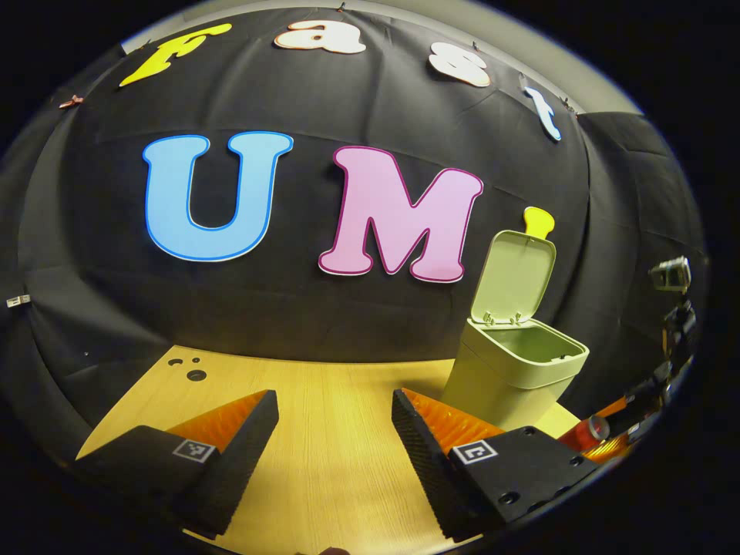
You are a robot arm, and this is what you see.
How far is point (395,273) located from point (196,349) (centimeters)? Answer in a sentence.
The Euclidean distance from point (395,273) to point (196,349) measures 59 centimeters.
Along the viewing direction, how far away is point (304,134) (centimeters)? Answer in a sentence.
The camera is separated from point (304,134) by 40 centimeters.
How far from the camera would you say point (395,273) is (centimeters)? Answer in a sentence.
The camera is separated from point (395,273) by 55 centimeters.
